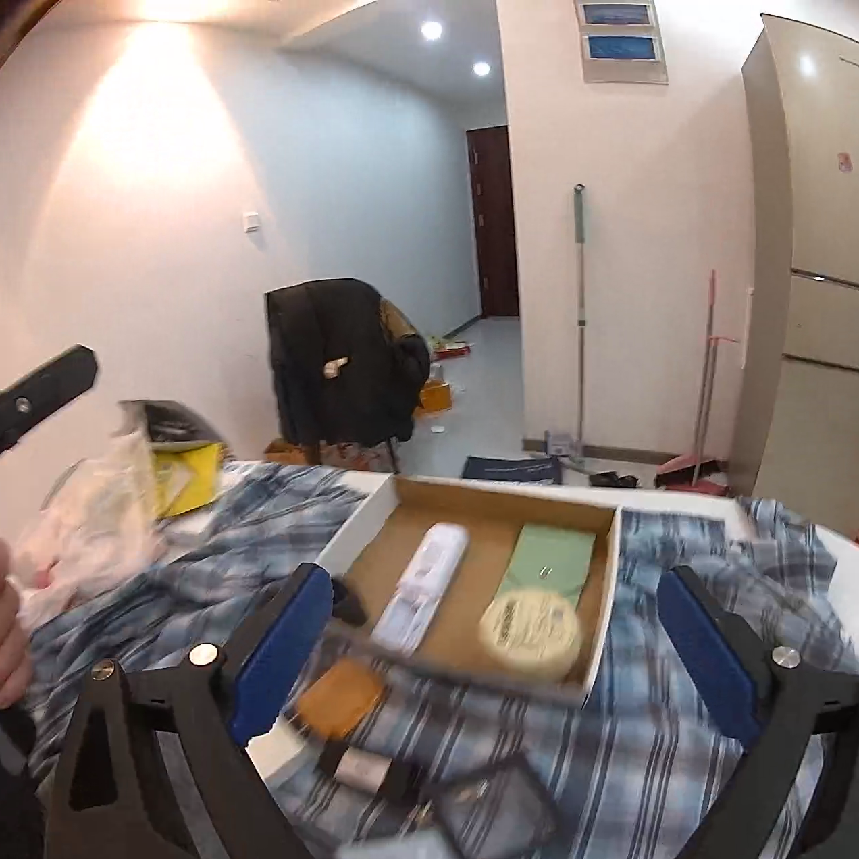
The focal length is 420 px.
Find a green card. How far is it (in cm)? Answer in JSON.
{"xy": [551, 558], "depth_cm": 36.0}
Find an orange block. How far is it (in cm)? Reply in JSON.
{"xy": [342, 696], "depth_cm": 24.0}
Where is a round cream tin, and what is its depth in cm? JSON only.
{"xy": [534, 629], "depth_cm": 25.8}
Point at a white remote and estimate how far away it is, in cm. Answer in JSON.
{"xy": [423, 585], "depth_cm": 33.4}
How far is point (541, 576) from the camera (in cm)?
34.6
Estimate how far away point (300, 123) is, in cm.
161.5
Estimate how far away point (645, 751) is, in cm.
20.2
